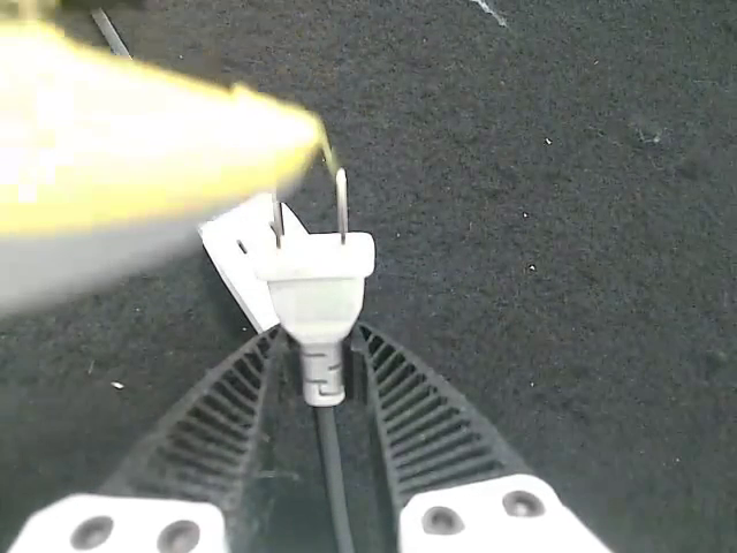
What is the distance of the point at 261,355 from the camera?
113 millimetres

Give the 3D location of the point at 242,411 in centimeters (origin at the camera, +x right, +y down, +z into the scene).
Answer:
(-2.2, 2.6, 9.6)

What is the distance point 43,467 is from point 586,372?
0.184m

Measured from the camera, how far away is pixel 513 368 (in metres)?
0.191

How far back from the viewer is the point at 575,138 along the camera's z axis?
0.237 m

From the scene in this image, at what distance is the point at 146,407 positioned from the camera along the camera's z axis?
166mm

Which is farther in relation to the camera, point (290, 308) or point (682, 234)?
point (682, 234)

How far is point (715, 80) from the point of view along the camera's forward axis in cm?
26.8

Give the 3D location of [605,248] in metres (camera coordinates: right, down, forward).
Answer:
(0.101, -0.009, 0.217)

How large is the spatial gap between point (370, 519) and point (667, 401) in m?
0.120

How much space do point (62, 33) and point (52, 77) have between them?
20.0 centimetres

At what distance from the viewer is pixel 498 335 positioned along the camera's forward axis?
0.195 metres

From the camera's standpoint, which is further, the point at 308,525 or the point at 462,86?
the point at 462,86

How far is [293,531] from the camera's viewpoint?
0.160 metres

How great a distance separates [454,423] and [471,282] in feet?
0.369

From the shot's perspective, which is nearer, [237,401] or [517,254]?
[237,401]

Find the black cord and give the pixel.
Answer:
(332, 462)

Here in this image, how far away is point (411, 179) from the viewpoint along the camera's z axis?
0.214 m

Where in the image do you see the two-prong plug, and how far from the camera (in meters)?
[317,282], 0.111 meters
